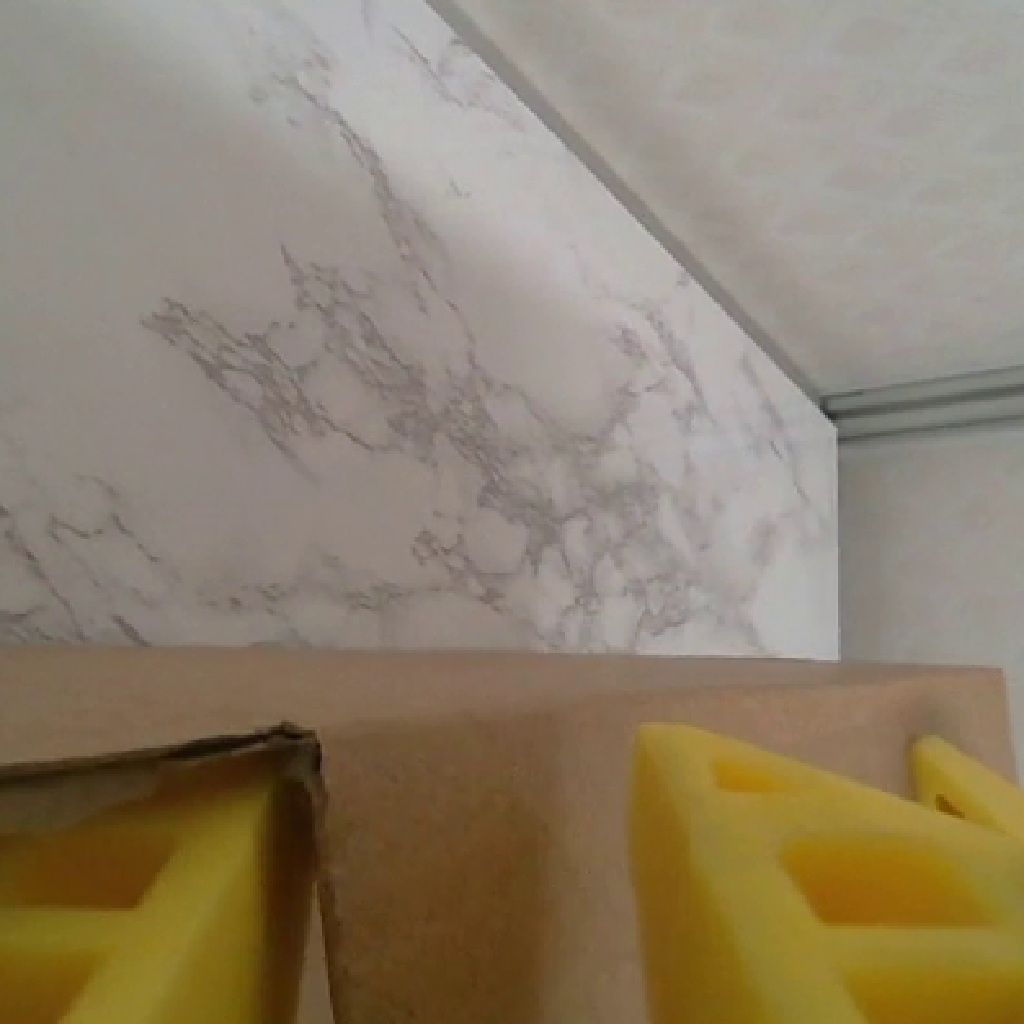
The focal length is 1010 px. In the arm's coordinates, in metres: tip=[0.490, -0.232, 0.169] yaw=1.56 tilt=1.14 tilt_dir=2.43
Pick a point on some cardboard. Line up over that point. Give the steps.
Cardboard: at (465, 772)
Spot straight below the gripper: (475, 772)
Offset right in the picture ≈ -0.002 m
Offset up in the picture ≈ 0.000 m
Picture right, in the arm's axes = (cos(yaw), sin(yaw)) = (cos(1.56), sin(1.56)) = (0.011, 1.000)
Picture up, in the arm's axes = (-sin(yaw), cos(yaw)) = (-1.000, 0.011)
Move = offset right × picture right + offset up × picture up = -0.002 × (0.011, 1.000) + 0.000 × (-1.000, 0.011) = (0.000, -0.002) m
Goal = tip + move = (0.490, -0.232) + (0.000, -0.002) = (0.490, -0.234) m
Distance to move = √(0.000² + (-0.002)²) = 0.002 m
Already lined up (within 0.02 m)? 0.002 < 0.02, so yes
